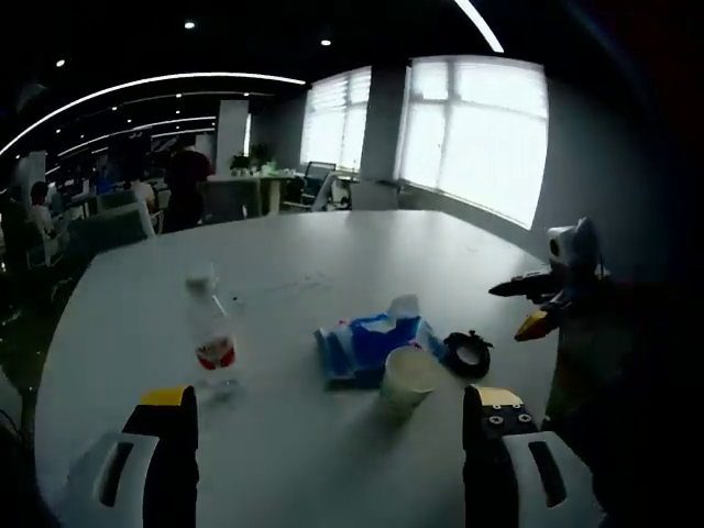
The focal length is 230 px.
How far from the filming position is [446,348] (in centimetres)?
38.0

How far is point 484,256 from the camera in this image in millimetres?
781

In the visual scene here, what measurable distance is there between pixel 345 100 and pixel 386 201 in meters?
2.843

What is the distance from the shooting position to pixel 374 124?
2.766 meters

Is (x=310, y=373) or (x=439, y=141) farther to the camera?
(x=439, y=141)

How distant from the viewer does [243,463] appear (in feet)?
0.630

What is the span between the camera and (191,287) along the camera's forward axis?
20.4 centimetres

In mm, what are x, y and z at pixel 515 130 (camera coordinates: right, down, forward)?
(1648, -1414, 1423)

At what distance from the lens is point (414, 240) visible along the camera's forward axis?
82.8 centimetres

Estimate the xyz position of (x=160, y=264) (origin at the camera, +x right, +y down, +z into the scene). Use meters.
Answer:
(-0.566, -0.041, 0.555)

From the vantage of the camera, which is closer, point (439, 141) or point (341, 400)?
point (341, 400)

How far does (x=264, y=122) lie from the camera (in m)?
4.731

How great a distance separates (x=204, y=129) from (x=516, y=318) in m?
6.148

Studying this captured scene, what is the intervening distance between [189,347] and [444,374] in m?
0.438

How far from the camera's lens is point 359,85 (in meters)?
2.751

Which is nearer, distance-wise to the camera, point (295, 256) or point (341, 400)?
point (341, 400)

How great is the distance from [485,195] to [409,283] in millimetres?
2085
